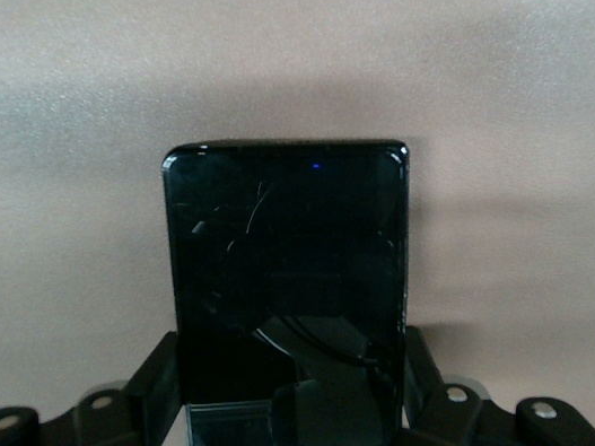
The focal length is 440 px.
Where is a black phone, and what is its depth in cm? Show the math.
Position in the image: (287, 232)
Opposite edges: (175, 293), (404, 293)
Apparent size = 404 - 175 = 229 px
Actual size ≈ 7.0 cm
Depth = focal length · actual size / apparent size = 440 · 7.0 / 229 = 13.4 cm
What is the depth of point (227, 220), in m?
0.128
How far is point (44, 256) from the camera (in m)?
0.145
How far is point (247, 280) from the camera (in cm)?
13.1
